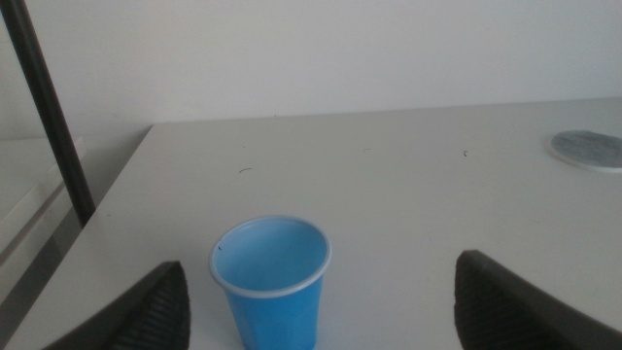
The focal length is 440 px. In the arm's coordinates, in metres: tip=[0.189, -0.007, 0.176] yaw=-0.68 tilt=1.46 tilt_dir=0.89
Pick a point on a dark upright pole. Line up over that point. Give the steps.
Dark upright pole: at (49, 117)
Going straight down, the gripper lands: below the image
Gap right in the image ≈ -0.241 m
Gap up in the image ≈ 0.290 m
Image right, in the arm's axes = (cos(yaw), sin(yaw)) = (cos(-0.68), sin(-0.68)) = (0.778, -0.629)
Image up, in the arm's axes = (-sin(yaw), cos(yaw)) = (0.629, 0.778)
Move = gap right · image right + gap up · image up = -0.241 · (0.778, -0.629) + 0.290 · (0.629, 0.778) = (-0.005, 0.377) m
New position = tip + move = (0.189, -0.007) + (-0.005, 0.377) = (0.184, 0.370) m
Length of the move = √((-0.005)² + 0.377²) = 0.377 m
Lined up already (within 0.02 m)? 0.377 ≥ 0.02, so no
